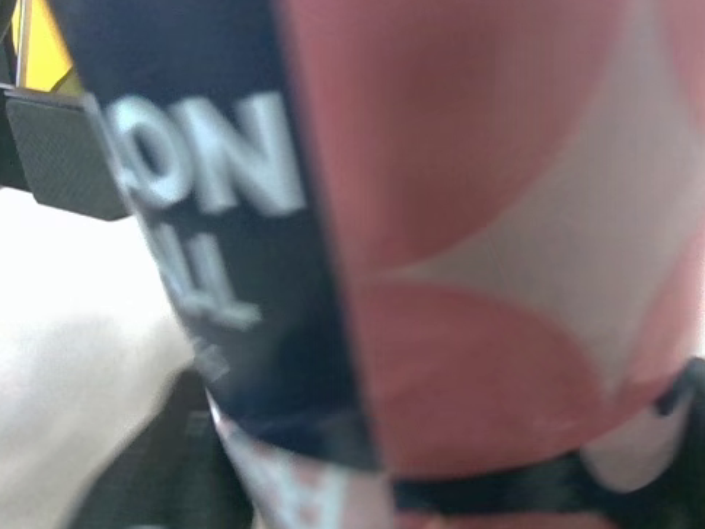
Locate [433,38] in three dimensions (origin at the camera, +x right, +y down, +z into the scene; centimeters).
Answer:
(0.6, -1.7, 4.4)

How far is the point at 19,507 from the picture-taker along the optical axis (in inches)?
4.96

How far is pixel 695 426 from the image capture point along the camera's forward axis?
0.06 meters

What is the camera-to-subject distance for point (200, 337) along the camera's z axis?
0.201 feet

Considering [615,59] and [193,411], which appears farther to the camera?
[193,411]

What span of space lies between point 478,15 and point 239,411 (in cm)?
4.5

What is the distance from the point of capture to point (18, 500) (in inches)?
5.04

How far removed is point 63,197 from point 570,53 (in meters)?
0.10

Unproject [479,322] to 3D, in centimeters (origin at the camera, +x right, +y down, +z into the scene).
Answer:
(1.2, 0.6, 5.5)

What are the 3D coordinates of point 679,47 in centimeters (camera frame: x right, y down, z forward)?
(2.8, -1.9, 4.8)

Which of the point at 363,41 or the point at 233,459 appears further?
the point at 233,459

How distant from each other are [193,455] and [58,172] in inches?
2.76

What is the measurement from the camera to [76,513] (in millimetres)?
61

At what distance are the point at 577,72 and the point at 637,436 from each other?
0.126 ft

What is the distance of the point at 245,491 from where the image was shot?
0.230 feet

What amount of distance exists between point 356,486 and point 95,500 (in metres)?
0.03

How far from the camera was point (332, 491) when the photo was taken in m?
0.06

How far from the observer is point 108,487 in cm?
6.2

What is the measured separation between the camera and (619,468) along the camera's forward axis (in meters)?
0.06

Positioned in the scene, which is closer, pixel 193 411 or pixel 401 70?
pixel 401 70
